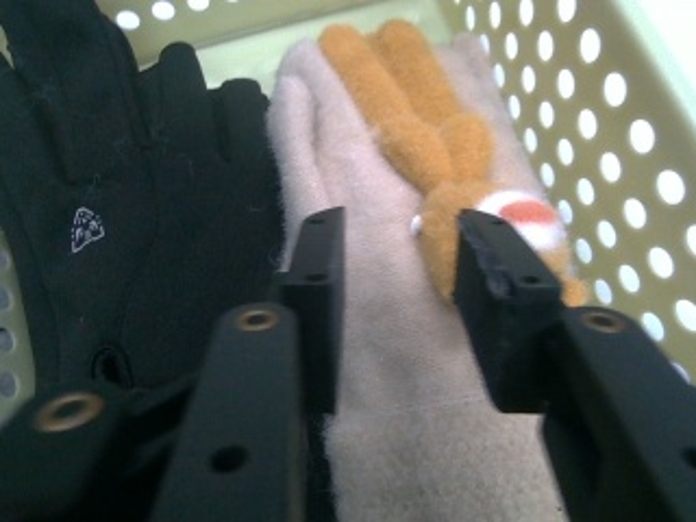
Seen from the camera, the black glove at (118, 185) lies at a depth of 15.3 centimeters.
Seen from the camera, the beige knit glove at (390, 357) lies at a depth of 12.2 centimeters.
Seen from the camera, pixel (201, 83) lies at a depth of 17.0 centimeters.
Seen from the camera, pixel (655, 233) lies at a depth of 11.9 centimeters.
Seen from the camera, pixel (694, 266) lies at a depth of 11.0 centimeters.
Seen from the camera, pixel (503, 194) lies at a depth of 11.8 centimeters.
